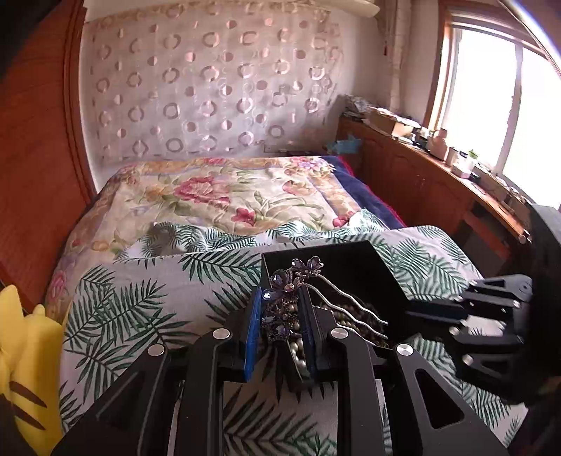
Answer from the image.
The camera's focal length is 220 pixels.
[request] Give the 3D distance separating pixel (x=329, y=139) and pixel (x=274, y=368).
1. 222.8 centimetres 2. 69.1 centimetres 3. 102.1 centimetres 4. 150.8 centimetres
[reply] 1. 222.8 centimetres
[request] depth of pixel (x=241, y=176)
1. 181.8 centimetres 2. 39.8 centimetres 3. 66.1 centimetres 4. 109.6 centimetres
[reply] 4. 109.6 centimetres
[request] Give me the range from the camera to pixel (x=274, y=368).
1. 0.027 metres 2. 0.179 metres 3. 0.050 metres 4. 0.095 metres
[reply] 2. 0.179 metres
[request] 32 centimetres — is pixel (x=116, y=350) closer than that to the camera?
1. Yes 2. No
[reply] 1. Yes
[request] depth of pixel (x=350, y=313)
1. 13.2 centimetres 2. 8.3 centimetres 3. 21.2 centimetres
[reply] 3. 21.2 centimetres
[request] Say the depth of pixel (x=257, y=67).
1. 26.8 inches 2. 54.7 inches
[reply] 2. 54.7 inches
